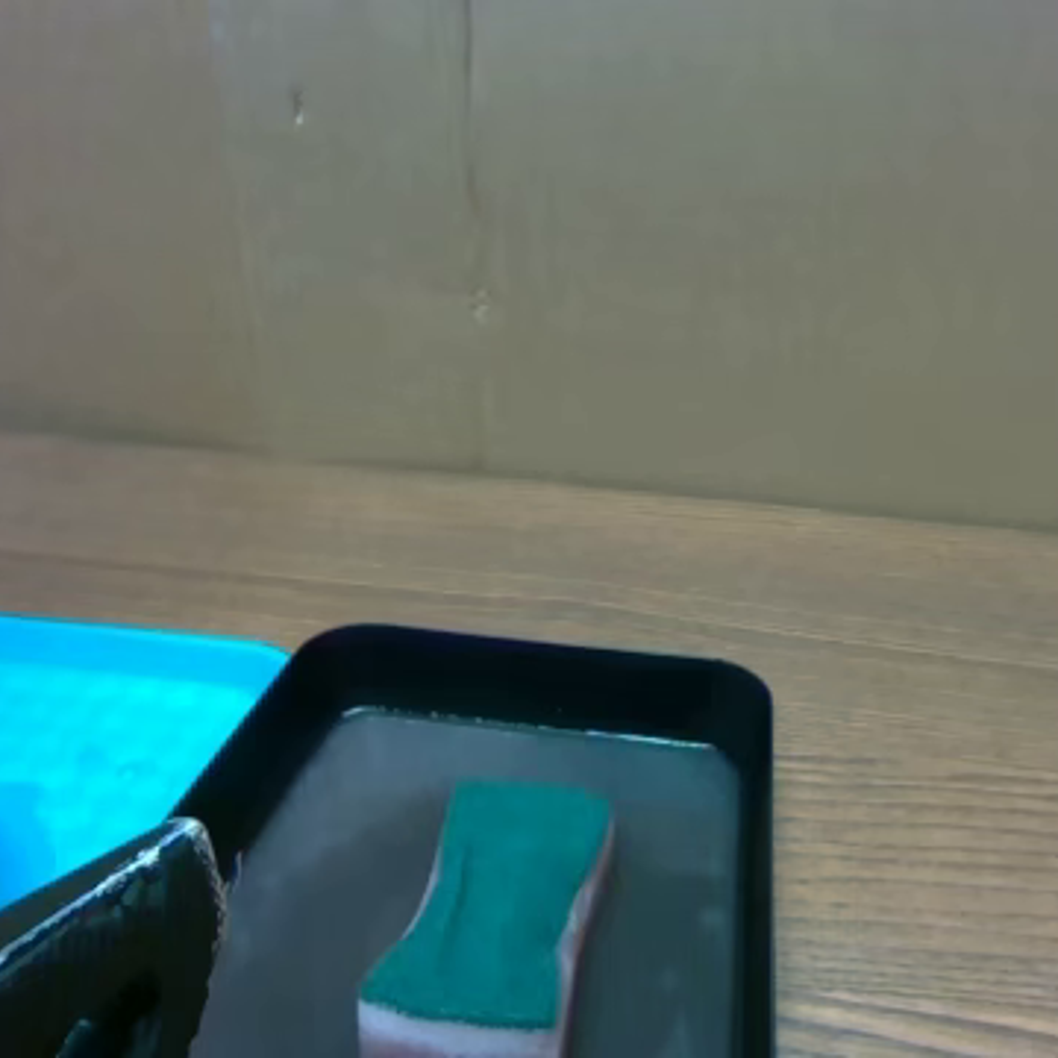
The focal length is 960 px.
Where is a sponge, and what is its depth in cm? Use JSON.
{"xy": [465, 994], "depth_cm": 25.1}
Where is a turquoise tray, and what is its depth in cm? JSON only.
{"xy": [48, 721], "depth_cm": 38.1}
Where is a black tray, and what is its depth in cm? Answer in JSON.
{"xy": [395, 706], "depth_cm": 39.9}
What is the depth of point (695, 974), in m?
0.294
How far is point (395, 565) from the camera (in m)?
0.523
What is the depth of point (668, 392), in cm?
59.9
